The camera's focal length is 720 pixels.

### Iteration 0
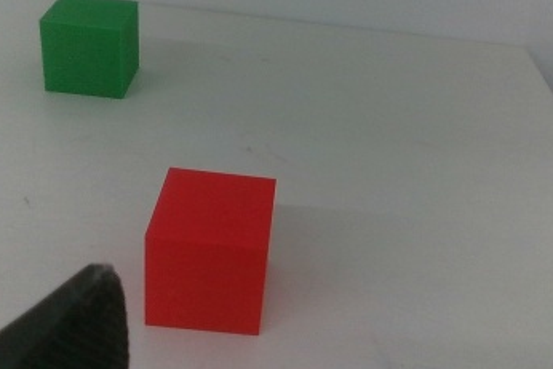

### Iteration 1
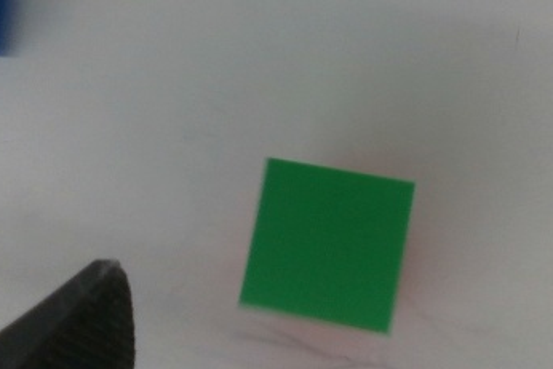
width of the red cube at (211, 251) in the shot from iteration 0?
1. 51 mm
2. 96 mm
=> 1.
